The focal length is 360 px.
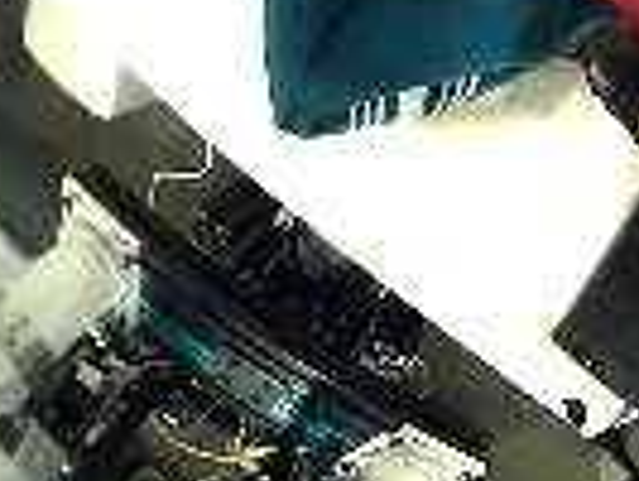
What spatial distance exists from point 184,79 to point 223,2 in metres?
0.083

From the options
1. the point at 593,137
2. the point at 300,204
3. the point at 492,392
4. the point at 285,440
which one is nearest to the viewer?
the point at 593,137

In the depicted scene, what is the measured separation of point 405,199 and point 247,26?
0.656 ft

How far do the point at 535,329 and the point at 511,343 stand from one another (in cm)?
3.1

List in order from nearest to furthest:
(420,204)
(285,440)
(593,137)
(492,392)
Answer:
(593,137), (420,204), (285,440), (492,392)

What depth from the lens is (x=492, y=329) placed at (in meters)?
0.324

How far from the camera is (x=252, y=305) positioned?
40.4 centimetres

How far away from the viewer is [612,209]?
221 mm

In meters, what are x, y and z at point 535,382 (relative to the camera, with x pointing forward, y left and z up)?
(0.334, -0.229, -0.160)

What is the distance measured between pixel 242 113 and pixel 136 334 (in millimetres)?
340

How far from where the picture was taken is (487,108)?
0.784 ft

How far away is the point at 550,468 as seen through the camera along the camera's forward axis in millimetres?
1348

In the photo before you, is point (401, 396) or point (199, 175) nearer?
point (401, 396)

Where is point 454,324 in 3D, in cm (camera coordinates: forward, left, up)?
(34.2, -13.1, -8.5)

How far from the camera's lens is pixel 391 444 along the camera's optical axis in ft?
1.295

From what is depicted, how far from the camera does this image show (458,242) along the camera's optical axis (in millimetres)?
299

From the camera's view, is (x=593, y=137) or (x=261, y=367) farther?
(x=261, y=367)

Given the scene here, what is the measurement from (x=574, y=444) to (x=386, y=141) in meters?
1.700

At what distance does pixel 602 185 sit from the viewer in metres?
0.219

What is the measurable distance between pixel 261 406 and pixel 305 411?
0.205 ft

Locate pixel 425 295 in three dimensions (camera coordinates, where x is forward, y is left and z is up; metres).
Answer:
(0.341, -0.100, -0.054)

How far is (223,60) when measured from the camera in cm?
31.9

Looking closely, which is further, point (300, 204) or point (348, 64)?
point (300, 204)
